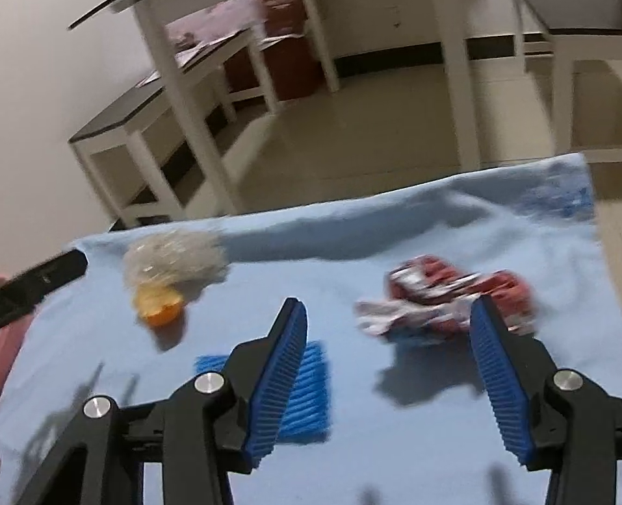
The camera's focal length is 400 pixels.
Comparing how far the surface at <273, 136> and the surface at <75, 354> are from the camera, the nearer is the surface at <75, 354>.
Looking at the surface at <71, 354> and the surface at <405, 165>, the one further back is the surface at <405, 165>.
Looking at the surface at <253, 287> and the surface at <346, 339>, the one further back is the surface at <253, 287>.
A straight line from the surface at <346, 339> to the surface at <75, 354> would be 256 mm long.
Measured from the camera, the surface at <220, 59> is 1371 mm away.
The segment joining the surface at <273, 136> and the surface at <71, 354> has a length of 1424 mm.
